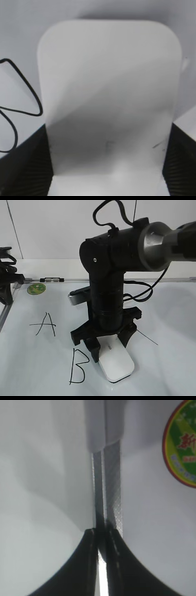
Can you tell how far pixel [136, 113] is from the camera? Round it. Around 0.09 metres.
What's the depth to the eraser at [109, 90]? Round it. Around 0.09 metres.
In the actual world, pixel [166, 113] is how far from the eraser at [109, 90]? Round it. Around 0.03 metres.
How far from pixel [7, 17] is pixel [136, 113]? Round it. Around 0.09 metres.
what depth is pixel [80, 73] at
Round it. Around 0.09 metres.
